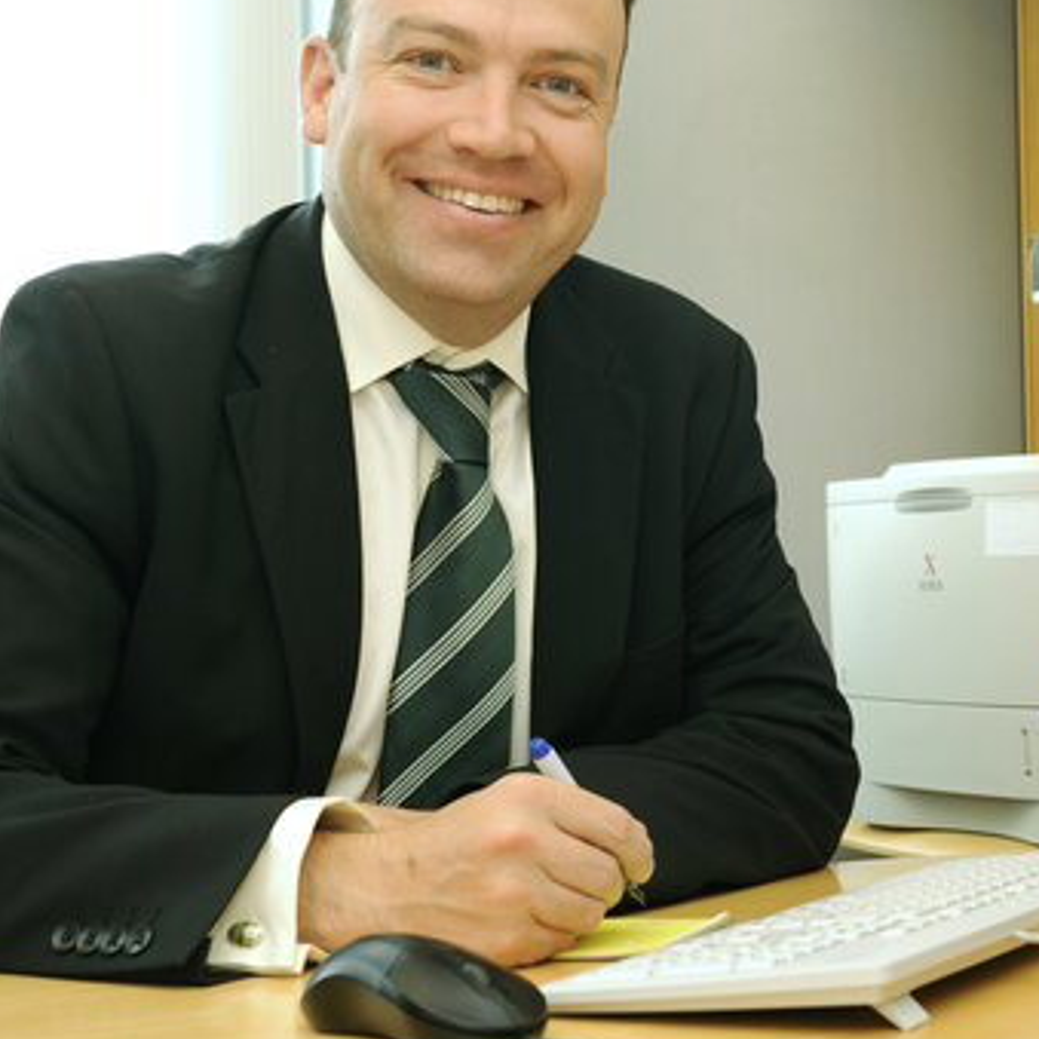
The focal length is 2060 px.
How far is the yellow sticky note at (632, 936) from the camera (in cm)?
118.1
